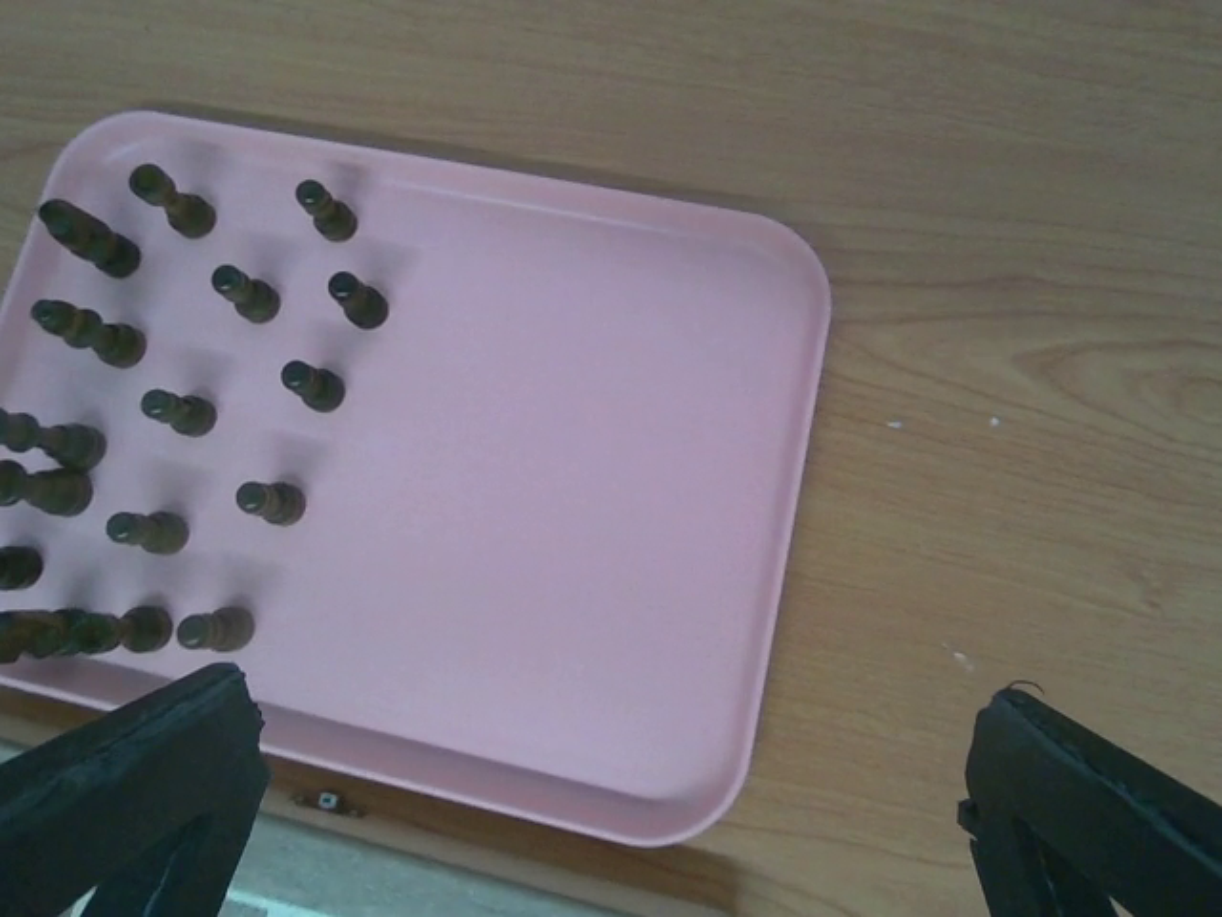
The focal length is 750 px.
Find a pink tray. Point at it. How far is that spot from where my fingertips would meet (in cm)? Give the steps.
Where the fingertips would meet: pixel (620, 722), depth: about 9.5 cm
Pink tray: pixel (516, 606), depth: about 26.5 cm
Forward = object depth - fingertip depth = 26.5 - 9.5 = 17.0 cm
Right of the fingertips: about -3.5 cm
Down from the fingertips: about 1.9 cm
Total distance = sqrt(forward^2 + right^2 + down^2) = sqrt(17.0^2 + (-3.5)^2 + 1.9^2) = 17.5 cm
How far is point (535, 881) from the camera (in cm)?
23.4
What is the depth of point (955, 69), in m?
0.294
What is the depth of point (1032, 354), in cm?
27.3
